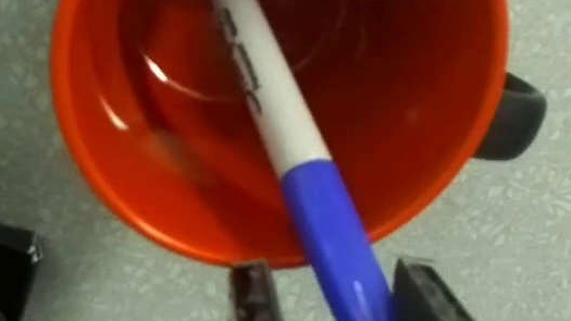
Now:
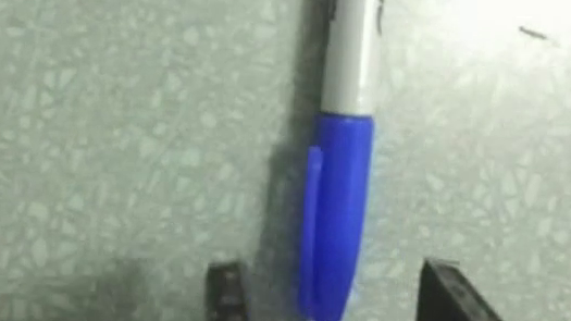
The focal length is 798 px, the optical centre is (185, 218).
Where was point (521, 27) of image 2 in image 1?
out of view
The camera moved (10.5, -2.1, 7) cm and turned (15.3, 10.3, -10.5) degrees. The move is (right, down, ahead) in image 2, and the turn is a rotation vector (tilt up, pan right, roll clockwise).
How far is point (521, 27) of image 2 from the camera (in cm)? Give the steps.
Match in image 1: out of view, so can't triangulate
Estimated depth ≈ 19.0 cm
